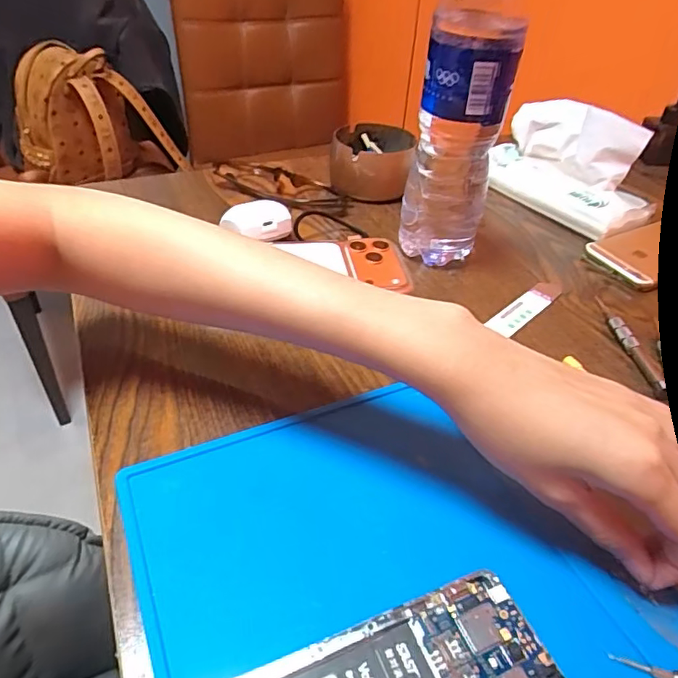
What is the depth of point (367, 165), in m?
0.531
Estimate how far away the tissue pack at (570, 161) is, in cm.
53.5
